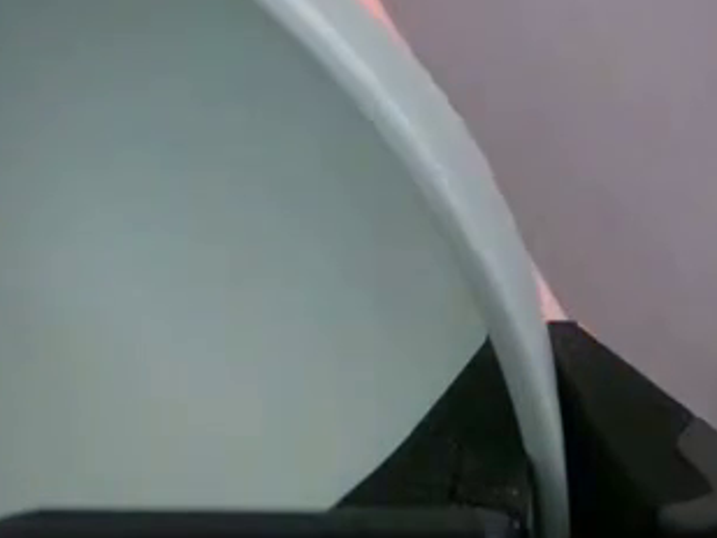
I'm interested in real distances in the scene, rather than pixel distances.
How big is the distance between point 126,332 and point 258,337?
0.085 feet

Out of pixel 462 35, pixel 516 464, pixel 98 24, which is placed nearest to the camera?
pixel 516 464

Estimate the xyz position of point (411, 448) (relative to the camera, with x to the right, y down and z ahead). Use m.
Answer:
(0.005, 0.016, 0.069)

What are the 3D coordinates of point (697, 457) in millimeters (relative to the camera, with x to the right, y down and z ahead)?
(30, 17, 64)

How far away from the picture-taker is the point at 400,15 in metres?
1.47

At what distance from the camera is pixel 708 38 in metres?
1.44

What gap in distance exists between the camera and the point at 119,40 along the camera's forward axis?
4.49 inches

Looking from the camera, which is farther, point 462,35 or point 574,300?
point 462,35

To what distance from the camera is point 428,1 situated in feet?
4.84

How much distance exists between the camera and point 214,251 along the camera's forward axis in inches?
5.12

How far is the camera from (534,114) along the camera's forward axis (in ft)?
4.59

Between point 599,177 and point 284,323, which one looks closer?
point 284,323

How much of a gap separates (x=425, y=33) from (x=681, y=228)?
0.62 metres

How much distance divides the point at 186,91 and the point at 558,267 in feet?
4.11

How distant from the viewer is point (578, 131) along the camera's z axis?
4.549ft

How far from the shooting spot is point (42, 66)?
12.1 cm

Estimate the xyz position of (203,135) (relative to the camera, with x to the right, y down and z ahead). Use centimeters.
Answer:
(-2.4, -2.1, 11.9)

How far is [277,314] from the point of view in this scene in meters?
0.13

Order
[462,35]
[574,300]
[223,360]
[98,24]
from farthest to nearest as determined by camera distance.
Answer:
[462,35], [574,300], [223,360], [98,24]

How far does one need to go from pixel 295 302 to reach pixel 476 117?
1.33 m

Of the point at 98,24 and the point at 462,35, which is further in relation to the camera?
the point at 462,35

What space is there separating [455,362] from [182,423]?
0.186ft

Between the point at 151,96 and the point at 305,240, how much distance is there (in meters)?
0.03
